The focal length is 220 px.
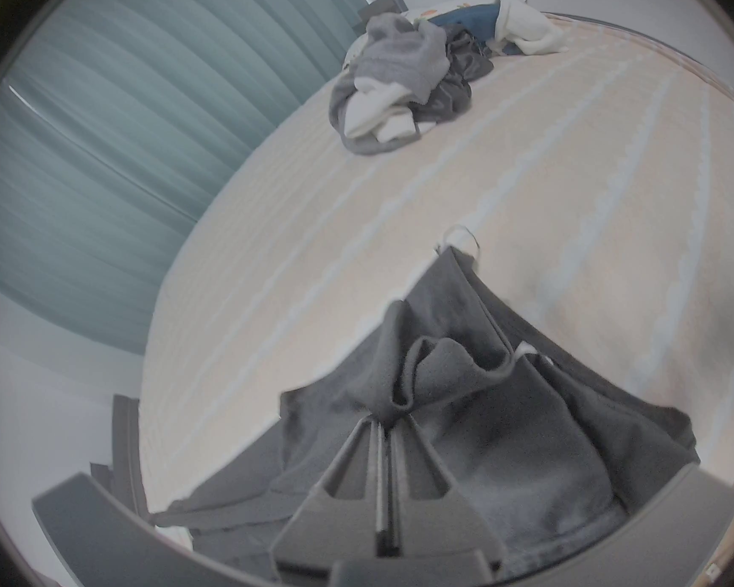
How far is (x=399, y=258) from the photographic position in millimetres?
179

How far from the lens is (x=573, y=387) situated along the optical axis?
79 millimetres

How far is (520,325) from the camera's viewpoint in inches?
4.42

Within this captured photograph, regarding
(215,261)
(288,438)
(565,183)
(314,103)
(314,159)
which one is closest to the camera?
(565,183)

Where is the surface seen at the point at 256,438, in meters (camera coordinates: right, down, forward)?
(-0.117, 0.149, 0.189)

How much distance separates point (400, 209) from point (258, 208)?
0.36m

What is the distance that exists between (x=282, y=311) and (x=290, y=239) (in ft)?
0.34

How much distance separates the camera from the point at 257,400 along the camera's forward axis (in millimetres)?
209

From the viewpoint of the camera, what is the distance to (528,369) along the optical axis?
9.6 cm

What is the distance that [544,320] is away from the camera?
0.11 metres

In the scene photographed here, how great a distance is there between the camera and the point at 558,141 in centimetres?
13.4

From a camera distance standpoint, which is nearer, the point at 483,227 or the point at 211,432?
the point at 483,227

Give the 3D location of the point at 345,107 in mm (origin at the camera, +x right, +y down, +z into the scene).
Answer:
(-34, -265, 261)

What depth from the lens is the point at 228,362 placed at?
0.876 ft

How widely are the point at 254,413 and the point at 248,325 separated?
112mm

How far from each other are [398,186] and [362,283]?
0.11 metres

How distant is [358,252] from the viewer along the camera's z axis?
0.21 meters

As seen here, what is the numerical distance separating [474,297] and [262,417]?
225 millimetres

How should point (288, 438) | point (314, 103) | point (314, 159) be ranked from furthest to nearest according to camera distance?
point (314, 103), point (314, 159), point (288, 438)

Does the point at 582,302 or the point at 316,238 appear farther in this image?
the point at 316,238

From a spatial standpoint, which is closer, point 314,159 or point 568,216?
point 568,216

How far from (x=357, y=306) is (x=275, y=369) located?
111 mm

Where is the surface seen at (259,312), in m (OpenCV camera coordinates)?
(-0.135, 0.023, 0.262)
